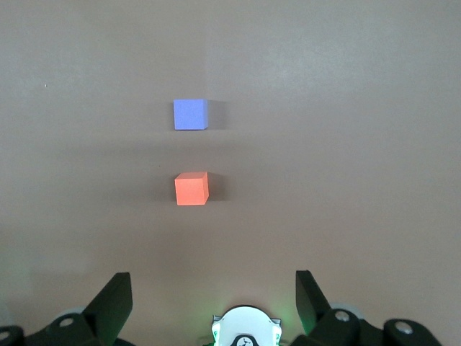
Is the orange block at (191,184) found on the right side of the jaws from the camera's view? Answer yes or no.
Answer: no
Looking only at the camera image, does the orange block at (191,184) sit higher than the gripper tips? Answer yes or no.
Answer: yes
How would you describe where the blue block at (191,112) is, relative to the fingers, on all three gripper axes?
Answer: left by 6.8 cm; up by 13.8 cm; forward by 41.9 cm
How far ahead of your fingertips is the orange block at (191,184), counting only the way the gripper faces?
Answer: 44.0 cm
